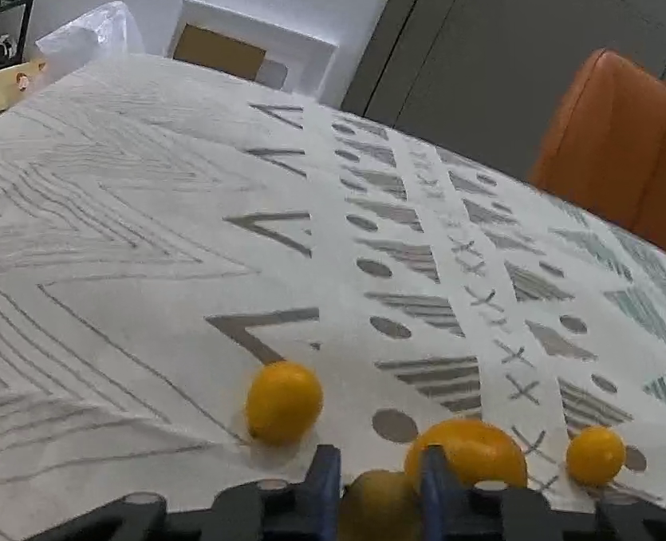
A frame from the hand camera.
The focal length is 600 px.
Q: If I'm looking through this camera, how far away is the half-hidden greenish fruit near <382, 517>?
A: 138 millimeters
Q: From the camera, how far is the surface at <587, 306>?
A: 341 millimeters
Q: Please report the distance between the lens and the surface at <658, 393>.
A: 290 millimeters
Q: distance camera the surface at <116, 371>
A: 178 millimeters
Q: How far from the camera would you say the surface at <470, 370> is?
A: 241 millimeters
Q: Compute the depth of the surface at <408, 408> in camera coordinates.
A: 214 millimeters
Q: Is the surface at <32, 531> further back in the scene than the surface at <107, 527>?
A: yes
